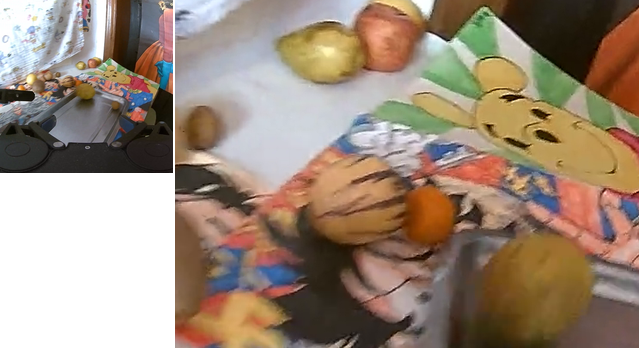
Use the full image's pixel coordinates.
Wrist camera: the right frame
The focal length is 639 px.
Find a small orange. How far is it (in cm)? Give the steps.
Pixel: (431, 213)
Edges: (427, 247), (431, 186)
Size in pixels = sqrt((431 - 427)**2 + (247 - 186)**2) = 61 px
True size ~ 3.5 cm
Distance from the camera = focal length * true size / size in pixels = 639 * 3.5 / 61 = 36.7 cm
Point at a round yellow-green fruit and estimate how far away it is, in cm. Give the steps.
Pixel: (533, 303)
Edges: (529, 347), (542, 231)
Size in pixels = sqrt((542 - 529)**2 + (347 - 231)**2) = 117 px
True size ~ 5.7 cm
Distance from the camera = focal length * true size / size in pixels = 639 * 5.7 / 117 = 31.1 cm
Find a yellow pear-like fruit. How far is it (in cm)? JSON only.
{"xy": [322, 50], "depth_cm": 47.5}
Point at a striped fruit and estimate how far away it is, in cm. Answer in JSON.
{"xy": [356, 205], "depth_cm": 31.5}
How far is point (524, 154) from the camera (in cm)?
50.6
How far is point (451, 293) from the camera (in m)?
0.320
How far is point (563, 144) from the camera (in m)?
0.560
